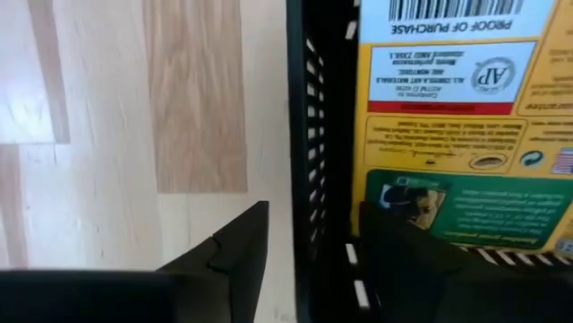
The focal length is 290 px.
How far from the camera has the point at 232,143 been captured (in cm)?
13.9

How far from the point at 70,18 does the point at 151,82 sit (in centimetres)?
4.9

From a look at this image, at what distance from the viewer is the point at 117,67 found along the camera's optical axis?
0.139 meters

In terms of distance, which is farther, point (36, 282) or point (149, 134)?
point (149, 134)

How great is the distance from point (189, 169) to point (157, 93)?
39 mm

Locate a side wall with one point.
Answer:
(310,135)

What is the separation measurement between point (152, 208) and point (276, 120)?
0.253 ft

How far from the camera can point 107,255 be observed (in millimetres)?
153

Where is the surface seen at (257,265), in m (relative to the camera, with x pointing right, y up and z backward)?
(-0.009, -0.030, -0.085)

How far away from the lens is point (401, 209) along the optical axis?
3.91 inches

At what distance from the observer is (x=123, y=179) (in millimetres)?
146

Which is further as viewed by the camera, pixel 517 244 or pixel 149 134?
pixel 149 134

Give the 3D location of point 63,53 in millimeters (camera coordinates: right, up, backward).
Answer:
(-108, 53, -140)

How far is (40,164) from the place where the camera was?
5.86 inches

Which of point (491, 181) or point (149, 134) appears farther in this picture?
point (149, 134)

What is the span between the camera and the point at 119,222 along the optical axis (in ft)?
0.492

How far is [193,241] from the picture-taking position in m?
0.148

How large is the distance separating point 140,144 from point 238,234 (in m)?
0.094
